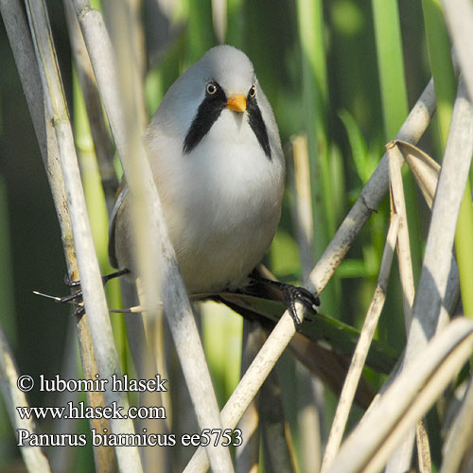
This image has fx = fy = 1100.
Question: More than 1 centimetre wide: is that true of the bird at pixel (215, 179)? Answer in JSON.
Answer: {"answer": true}

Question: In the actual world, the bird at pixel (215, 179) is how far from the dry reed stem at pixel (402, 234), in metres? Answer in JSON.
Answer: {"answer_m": 0.049}

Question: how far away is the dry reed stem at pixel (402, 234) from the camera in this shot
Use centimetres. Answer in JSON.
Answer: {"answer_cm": 21.4}

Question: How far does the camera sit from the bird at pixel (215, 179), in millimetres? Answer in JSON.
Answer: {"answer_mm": 244}

